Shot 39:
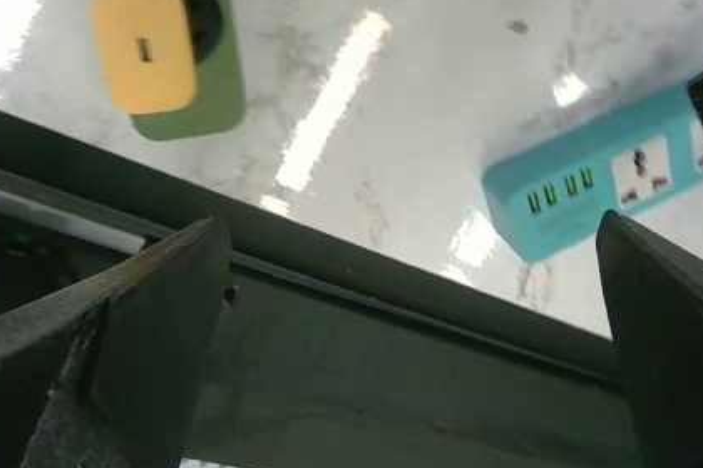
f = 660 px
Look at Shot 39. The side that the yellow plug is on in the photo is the left.
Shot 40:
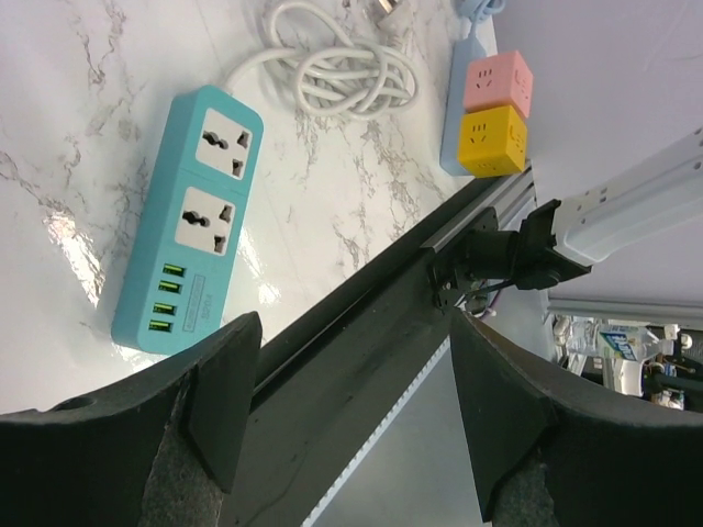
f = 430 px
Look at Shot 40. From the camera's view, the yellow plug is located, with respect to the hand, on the right.
